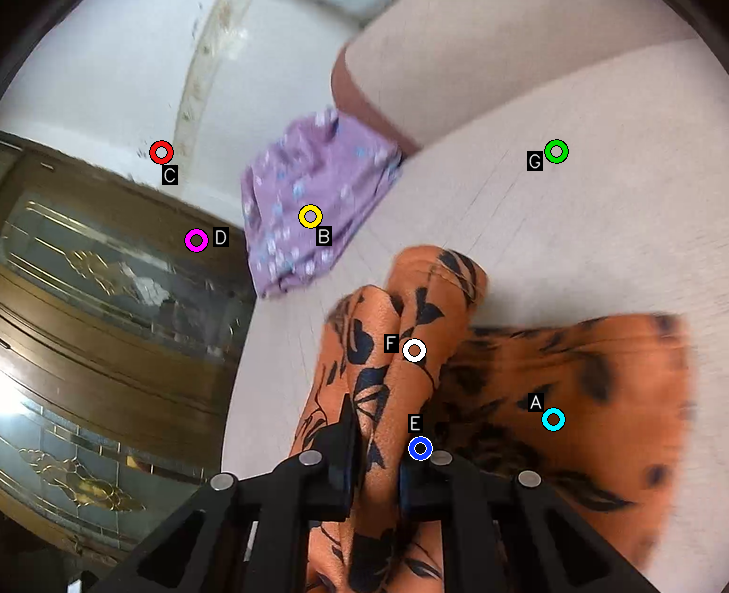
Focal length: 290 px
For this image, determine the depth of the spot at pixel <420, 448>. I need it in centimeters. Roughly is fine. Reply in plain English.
The camera sees the spot at pixel <420, 448> at a depth of 8 cm.
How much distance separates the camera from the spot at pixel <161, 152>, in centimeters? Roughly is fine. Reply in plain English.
In camera coordinates, the spot at pixel <161, 152> has a depth of 88 cm.
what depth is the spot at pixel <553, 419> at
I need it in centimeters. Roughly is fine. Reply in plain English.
From the viewpoint of this photo, the spot at pixel <553, 419> is 11 cm away.
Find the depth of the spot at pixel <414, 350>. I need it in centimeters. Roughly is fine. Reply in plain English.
The camera sees the spot at pixel <414, 350> at a depth of 9 cm.
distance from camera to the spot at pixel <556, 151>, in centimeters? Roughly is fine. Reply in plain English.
The camera's distance to the spot at pixel <556, 151> comes out to 20 cm.
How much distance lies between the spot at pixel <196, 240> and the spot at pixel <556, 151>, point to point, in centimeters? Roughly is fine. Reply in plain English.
The 3D distance between the spot at pixel <196, 240> and the spot at pixel <556, 151> comes to 124 cm.
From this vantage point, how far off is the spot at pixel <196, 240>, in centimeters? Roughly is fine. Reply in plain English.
The range from the camera to the spot at pixel <196, 240> is 107 cm.
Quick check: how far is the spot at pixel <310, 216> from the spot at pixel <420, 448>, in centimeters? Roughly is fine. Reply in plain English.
The estimated distance from the spot at pixel <420, 448> to the spot at pixel <310, 216> is 44 cm.
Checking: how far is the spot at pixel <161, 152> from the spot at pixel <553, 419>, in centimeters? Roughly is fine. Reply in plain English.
The spot at pixel <161, 152> and the spot at pixel <553, 419> are 139 cm apart.
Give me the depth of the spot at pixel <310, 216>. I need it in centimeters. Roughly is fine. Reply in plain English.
The camera is separated from the spot at pixel <310, 216> by 47 cm.
